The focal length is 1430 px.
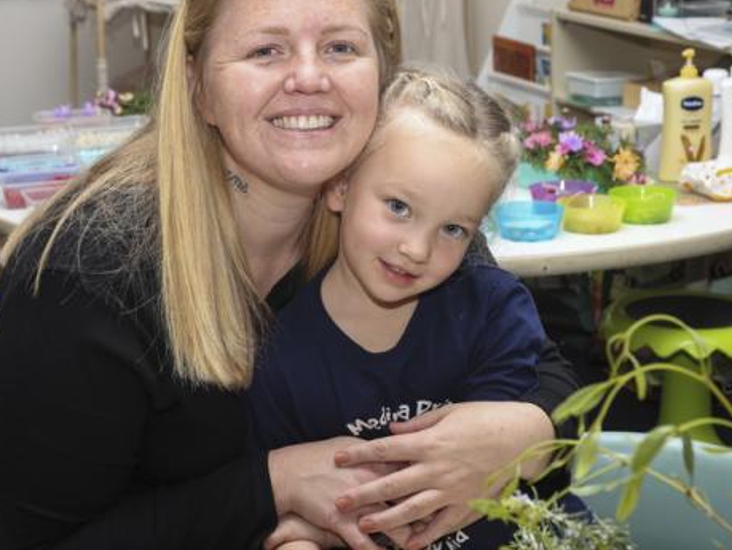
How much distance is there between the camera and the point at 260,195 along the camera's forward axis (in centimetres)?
152

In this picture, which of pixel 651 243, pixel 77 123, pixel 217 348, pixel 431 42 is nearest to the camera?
pixel 217 348

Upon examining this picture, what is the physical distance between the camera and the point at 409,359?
1.50 meters

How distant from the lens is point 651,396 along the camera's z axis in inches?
136

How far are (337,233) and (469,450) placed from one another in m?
0.32

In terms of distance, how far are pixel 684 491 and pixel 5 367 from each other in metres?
0.82

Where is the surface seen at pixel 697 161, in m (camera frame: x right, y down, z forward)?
(0.69, -0.24, 2.97)

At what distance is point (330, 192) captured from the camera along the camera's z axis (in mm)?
1535

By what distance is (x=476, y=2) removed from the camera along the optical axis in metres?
5.17

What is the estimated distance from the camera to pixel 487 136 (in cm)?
149

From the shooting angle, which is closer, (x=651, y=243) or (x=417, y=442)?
(x=417, y=442)

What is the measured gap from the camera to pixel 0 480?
1.39 m

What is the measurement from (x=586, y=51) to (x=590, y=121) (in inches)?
9.6

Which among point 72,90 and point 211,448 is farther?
point 72,90

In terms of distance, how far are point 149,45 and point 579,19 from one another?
1767 mm

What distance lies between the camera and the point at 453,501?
1400 millimetres

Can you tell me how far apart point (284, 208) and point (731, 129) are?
1.70 metres

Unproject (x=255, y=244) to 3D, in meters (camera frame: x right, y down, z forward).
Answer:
(-0.12, -0.03, 1.55)

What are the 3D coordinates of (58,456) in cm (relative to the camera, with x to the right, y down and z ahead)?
(-29, 17, 137)

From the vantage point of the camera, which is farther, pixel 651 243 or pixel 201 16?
pixel 651 243

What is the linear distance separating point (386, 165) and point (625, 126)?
181 centimetres

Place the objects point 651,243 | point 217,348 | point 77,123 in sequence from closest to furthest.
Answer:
point 217,348
point 651,243
point 77,123

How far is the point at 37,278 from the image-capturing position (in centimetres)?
136
